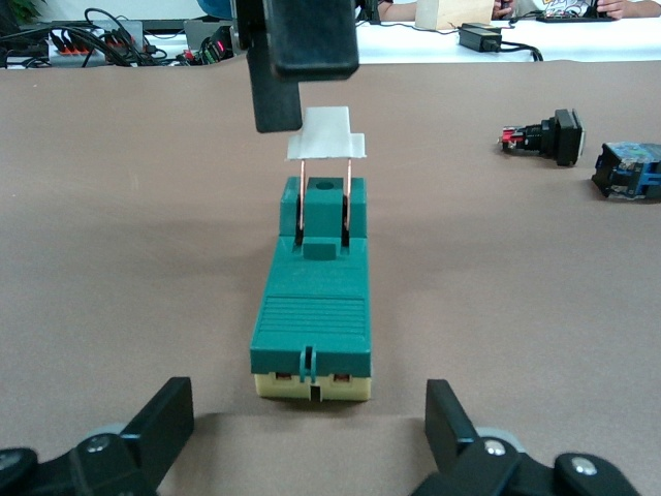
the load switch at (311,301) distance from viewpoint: 0.158 m
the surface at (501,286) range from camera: 0.210 m
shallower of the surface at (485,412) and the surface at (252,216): the surface at (485,412)
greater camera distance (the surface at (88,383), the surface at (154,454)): the surface at (88,383)
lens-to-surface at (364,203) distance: 0.188 m
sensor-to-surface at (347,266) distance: 0.175 m
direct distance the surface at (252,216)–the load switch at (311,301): 0.128 m
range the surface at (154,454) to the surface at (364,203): 0.128 m
